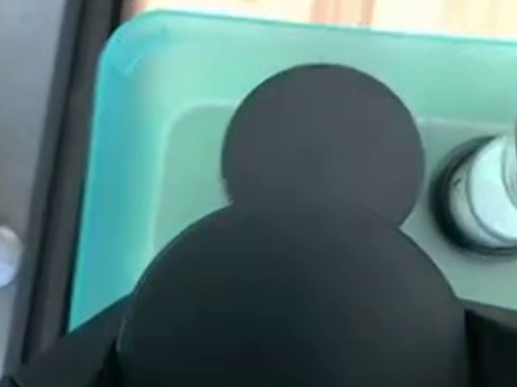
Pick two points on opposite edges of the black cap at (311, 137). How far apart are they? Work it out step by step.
Real span ≈ 4.4 cm
Endpoints: (228, 126), (421, 152)
Apparent span = √((421 - 228)² + (152 - 126)²) = 195 px
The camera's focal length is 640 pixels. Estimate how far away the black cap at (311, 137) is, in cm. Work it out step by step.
Depth = focal length × real span / apparent span = 640 × 4.4 / 195 = 14.4 cm
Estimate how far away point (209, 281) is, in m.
0.084
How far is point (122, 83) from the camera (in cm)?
20.4
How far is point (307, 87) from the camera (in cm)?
14.8
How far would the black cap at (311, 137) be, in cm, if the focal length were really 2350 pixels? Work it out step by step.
Depth = focal length × real span / apparent span = 2350 × 4.4 / 195 = 53.0 cm
